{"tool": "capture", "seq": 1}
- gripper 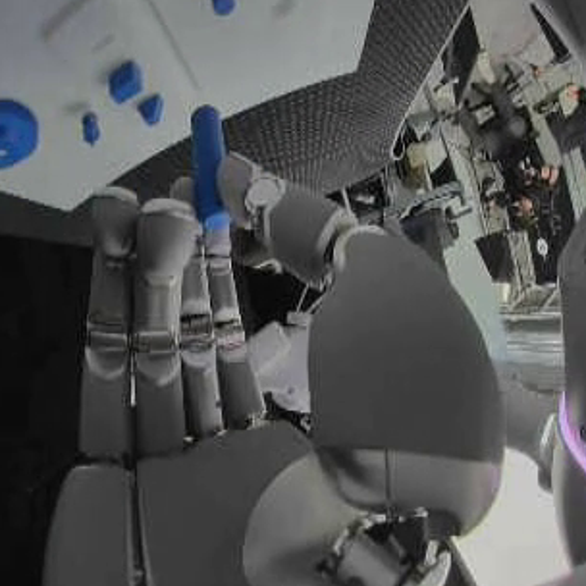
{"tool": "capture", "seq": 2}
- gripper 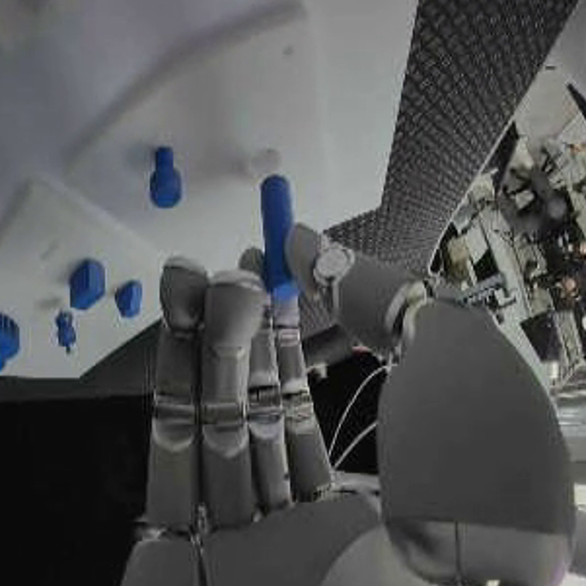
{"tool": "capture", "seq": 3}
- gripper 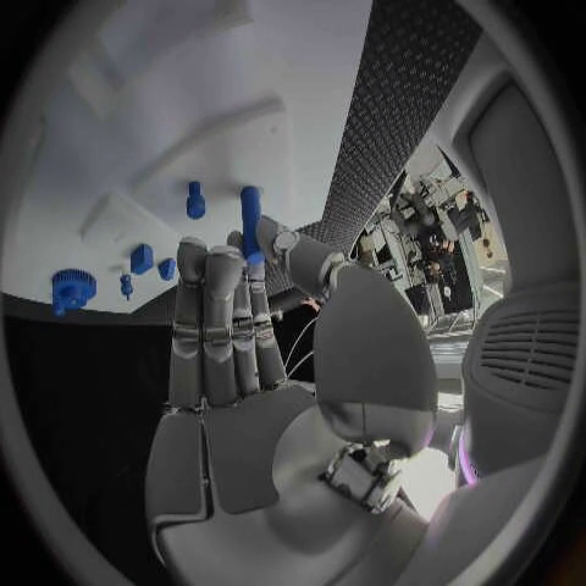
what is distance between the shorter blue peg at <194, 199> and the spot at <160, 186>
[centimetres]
2.9
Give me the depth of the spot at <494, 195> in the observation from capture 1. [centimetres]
189.6
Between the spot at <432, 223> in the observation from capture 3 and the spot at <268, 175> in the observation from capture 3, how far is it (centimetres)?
247.8
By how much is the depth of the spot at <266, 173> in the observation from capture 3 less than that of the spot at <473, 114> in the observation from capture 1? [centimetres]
166.3
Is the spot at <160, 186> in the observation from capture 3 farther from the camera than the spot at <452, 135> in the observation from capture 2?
Nope.
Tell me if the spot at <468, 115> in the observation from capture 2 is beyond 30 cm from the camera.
Nope.
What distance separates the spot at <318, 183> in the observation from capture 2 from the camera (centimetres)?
17.3
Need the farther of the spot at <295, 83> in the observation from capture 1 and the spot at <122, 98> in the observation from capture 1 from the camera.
spot at <295, 83> in the observation from capture 1
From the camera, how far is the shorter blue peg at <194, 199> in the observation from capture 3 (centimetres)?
9.0
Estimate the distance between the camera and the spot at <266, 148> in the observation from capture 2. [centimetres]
13.1
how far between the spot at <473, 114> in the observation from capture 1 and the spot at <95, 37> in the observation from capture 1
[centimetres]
267.8
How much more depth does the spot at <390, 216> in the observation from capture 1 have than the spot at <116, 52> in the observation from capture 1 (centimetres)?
106.2
